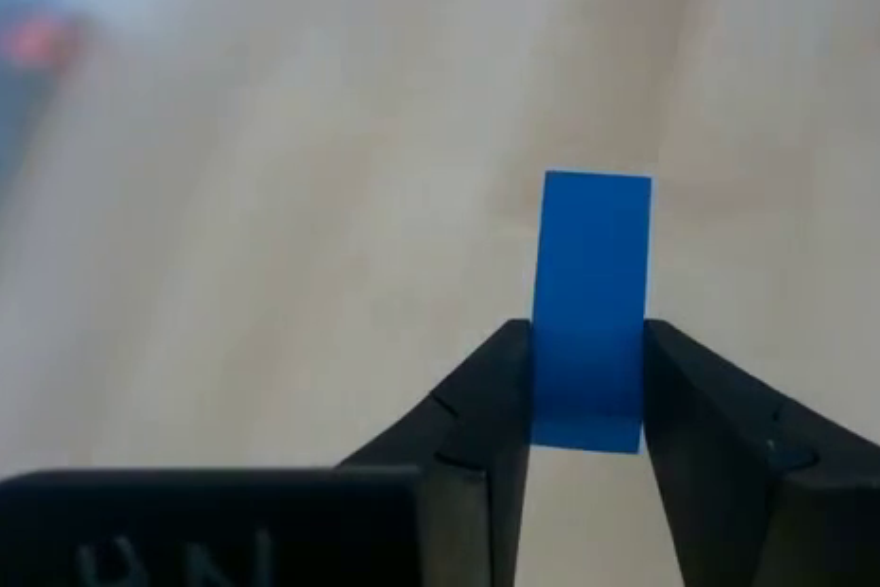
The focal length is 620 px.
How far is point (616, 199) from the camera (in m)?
0.111
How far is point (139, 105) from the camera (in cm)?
23.5
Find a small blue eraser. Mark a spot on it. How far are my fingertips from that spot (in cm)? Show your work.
Where the fingertips would meet: at (584, 359), depth ≈ 11.0 cm
Small blue eraser: at (593, 275), depth ≈ 10.7 cm
Ahead = object depth − fingertip depth = 10.7 − 11.0 = -0.3 cm
Right of the fingertips ≈ 0.1 cm
Down from the fingertips ≈ -1.5 cm
Distance = √(ahead² + right² + down²) = √((-0.3)² + 0.1² + (-1.5)²) = 1.5 cm
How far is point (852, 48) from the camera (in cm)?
19.9
